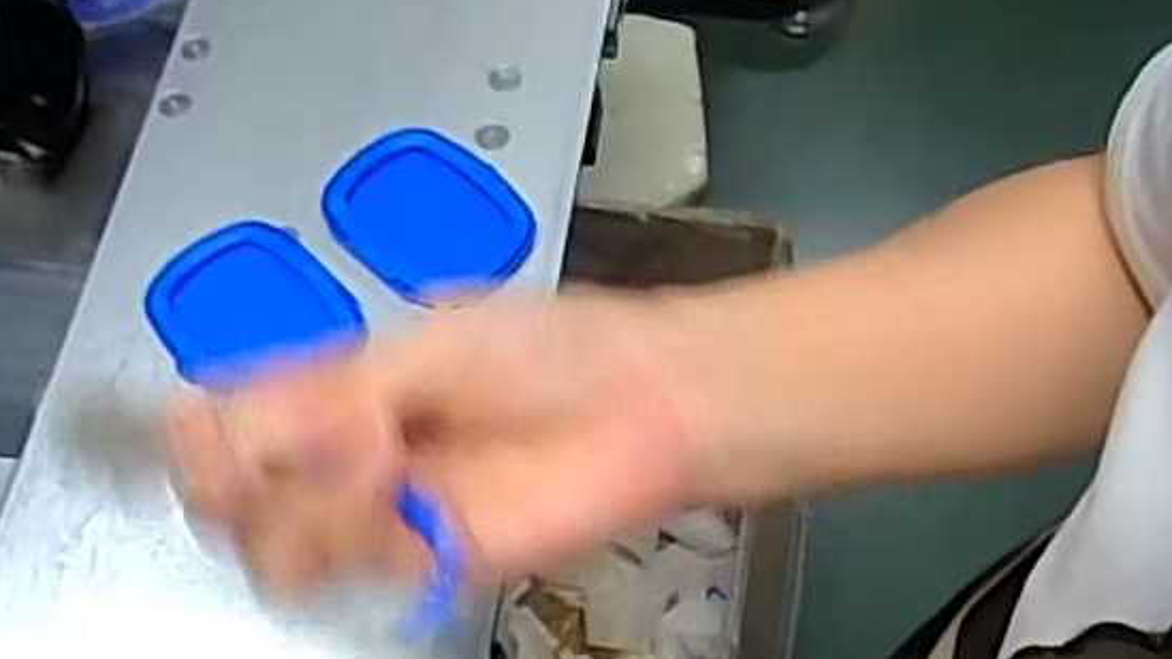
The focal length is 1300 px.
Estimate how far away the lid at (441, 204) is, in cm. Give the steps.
Opposite edges: (369, 143), (508, 281)
Physical span ≈ 7.8 cm
Span in the image = √((508 − 369)² + (281 − 143)²) = 196 px
Distance = focal length × physical span ÷ span in the image = 1300 × 7.8 ÷ 196 = 51.7 cm
